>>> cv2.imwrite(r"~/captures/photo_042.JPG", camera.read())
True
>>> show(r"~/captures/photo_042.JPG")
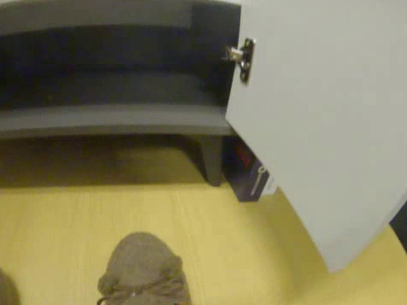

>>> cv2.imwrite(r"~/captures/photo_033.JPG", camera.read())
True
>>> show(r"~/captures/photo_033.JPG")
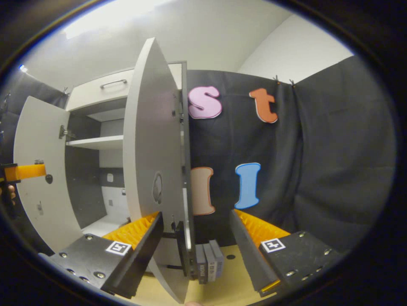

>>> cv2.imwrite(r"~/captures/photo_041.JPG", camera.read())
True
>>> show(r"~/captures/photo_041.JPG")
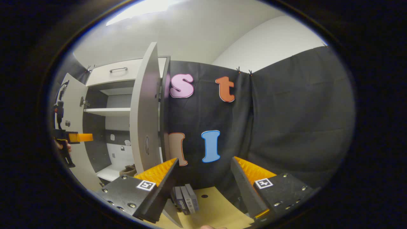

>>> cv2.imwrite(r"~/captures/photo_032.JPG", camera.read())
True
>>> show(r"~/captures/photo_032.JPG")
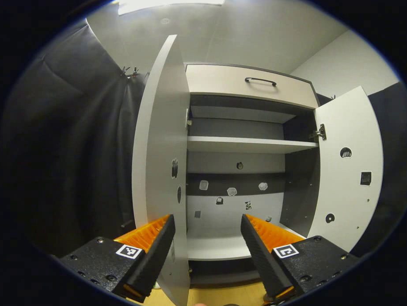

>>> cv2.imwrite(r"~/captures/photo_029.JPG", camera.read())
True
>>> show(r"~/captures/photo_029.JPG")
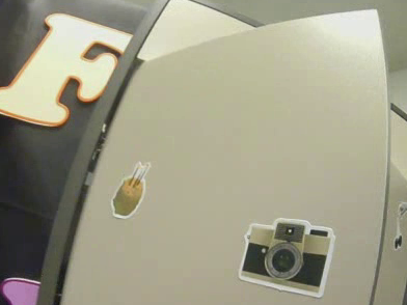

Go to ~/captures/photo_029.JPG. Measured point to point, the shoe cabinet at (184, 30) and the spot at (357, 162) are 31.8 cm apart.
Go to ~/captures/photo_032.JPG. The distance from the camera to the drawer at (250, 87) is 39.6 cm.
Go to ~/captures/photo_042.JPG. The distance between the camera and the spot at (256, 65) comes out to 29.6 cm.
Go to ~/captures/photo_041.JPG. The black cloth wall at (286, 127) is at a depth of 58.5 cm.
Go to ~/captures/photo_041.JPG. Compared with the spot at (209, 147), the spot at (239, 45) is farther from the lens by 55.7 cm.
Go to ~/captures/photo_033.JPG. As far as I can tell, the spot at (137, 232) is 8.8 cm from the camera.
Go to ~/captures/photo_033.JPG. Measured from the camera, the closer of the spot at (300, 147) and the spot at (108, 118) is the spot at (108, 118).
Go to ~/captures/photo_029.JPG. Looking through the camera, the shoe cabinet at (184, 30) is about 39.7 cm away.
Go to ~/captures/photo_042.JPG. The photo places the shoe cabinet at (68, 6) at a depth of 44.2 cm.
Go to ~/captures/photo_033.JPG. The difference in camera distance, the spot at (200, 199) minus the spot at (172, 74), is 31.3 cm.
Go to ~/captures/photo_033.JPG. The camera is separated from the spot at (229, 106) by 72.9 cm.
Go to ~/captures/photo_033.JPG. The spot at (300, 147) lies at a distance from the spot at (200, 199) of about 75.6 cm.
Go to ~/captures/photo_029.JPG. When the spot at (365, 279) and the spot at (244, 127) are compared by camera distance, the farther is the spot at (244, 127).
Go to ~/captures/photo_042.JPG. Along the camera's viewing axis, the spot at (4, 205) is 30.5 cm out.
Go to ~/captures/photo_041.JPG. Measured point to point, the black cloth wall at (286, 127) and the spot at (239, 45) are 172.0 cm apart.
